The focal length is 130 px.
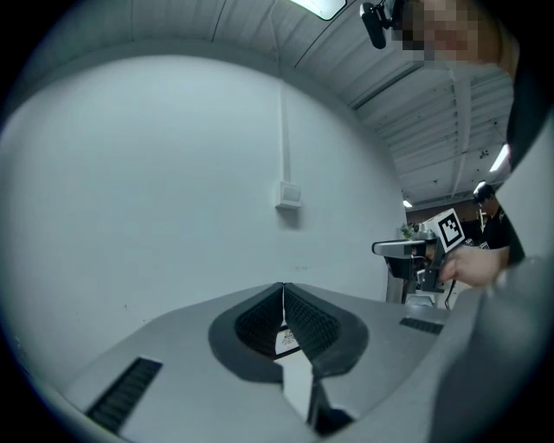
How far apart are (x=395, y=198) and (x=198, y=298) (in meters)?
1.872

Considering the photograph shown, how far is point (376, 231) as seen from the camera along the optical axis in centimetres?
82.4

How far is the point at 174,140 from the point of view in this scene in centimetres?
32.2

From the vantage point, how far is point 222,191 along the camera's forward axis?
1.257ft

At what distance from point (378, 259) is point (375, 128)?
1.757 metres

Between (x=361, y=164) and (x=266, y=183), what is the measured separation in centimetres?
84.3

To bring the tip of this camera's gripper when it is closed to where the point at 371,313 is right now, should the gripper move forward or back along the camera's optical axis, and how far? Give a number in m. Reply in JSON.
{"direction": "back", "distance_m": 0.061}

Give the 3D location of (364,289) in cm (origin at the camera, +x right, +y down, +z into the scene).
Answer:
(53.9, 43.0, 67.3)

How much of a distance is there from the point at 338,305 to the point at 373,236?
955 millimetres

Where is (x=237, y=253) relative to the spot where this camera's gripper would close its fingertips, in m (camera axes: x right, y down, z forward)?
(-0.131, 0.048, 0.269)

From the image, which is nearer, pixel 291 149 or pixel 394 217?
pixel 291 149

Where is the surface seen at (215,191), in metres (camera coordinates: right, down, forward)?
(-0.193, -0.089, 0.372)

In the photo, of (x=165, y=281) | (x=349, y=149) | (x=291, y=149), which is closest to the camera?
(x=165, y=281)

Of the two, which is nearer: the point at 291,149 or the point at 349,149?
the point at 291,149

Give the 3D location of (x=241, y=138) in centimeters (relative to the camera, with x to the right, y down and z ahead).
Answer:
(-14.0, -31.1, 43.4)

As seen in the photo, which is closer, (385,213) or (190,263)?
(190,263)

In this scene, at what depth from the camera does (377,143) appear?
1.272 meters

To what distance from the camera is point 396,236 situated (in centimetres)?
107.0

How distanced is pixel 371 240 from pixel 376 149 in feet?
3.792

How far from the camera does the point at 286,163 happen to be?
503 millimetres

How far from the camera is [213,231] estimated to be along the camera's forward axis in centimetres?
35.5

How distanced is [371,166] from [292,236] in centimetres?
107.1

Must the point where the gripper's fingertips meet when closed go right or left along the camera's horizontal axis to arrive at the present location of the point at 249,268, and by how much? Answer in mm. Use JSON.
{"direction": "left", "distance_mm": 97}

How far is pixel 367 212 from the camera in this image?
30.82 inches

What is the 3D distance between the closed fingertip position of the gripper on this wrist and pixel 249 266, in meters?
0.310

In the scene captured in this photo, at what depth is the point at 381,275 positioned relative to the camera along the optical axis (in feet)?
2.631

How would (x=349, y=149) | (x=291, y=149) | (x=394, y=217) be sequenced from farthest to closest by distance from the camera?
(x=394, y=217), (x=349, y=149), (x=291, y=149)
